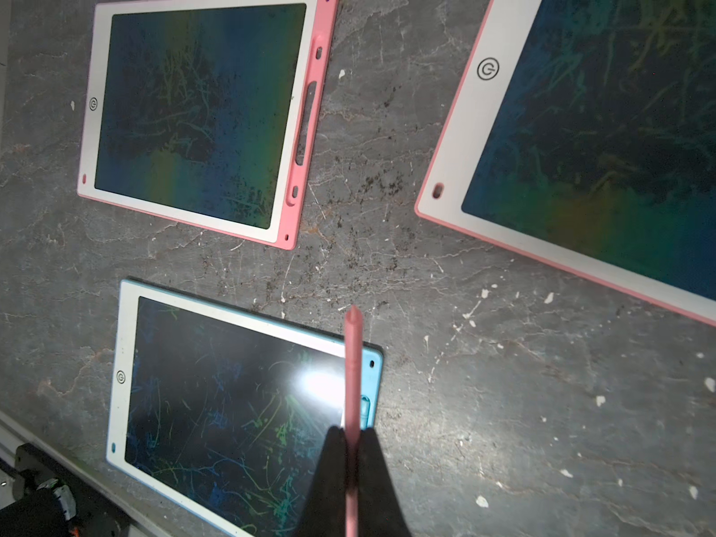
the spot at pixel (97, 219) distance to camera (m): 0.331
how much farther the spot at pixel (131, 488) is than the spot at pixel (198, 79) (m): 0.044
the spot at pixel (151, 35) camera depth (m): 0.295
3D dist the spot at pixel (131, 488) to the spot at pixel (151, 35) (m): 0.432
greater camera distance (the spot at pixel (423, 157), the spot at pixel (68, 366)): spot at pixel (68, 366)
